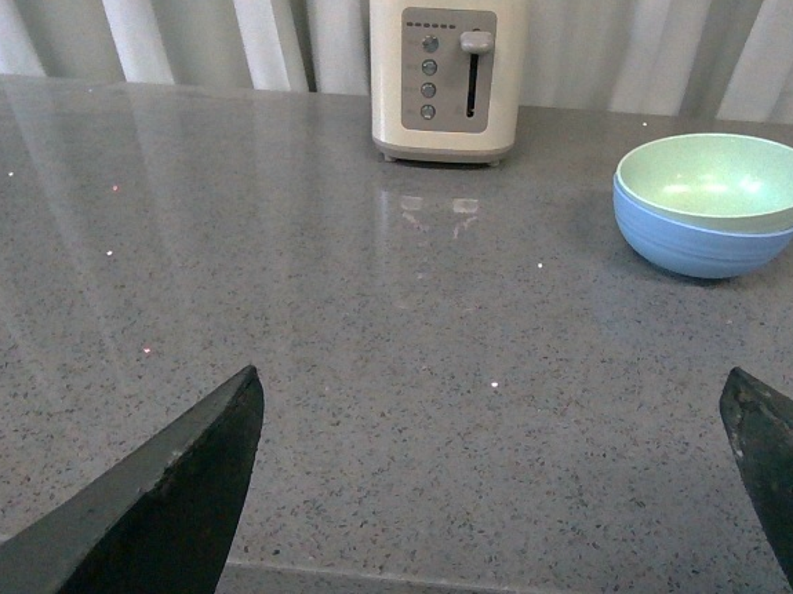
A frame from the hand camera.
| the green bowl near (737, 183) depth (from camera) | 44.3 centimeters. |
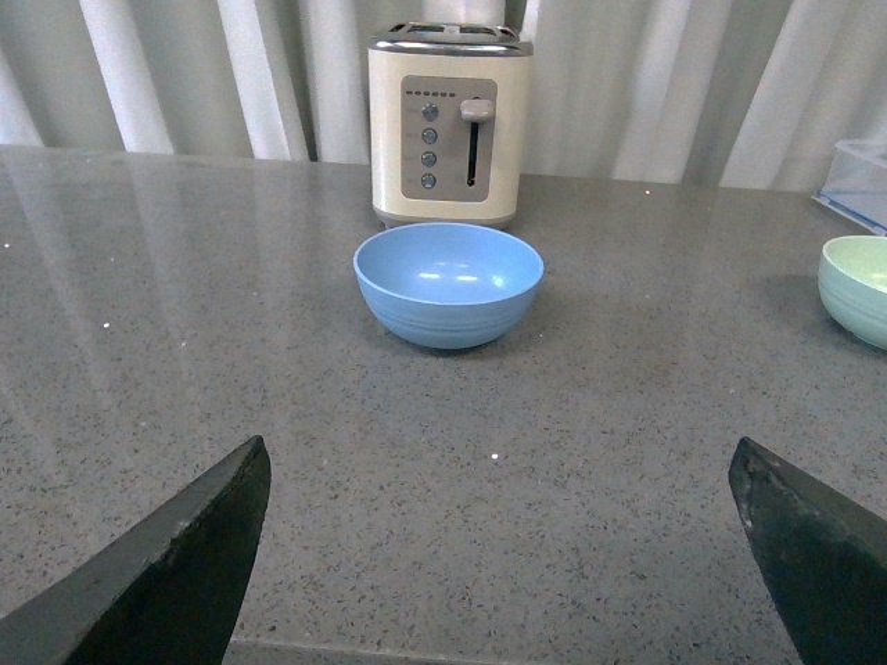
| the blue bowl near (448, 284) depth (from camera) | 46.4 centimeters. |
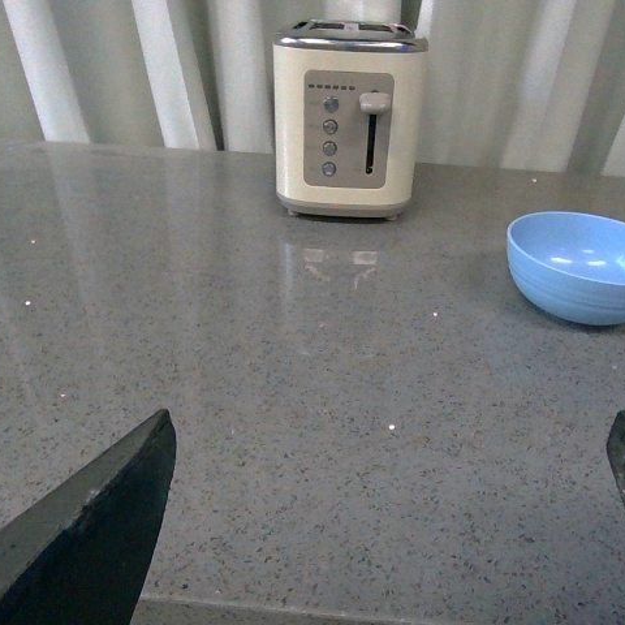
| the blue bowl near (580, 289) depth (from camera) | 37.1 centimeters. |
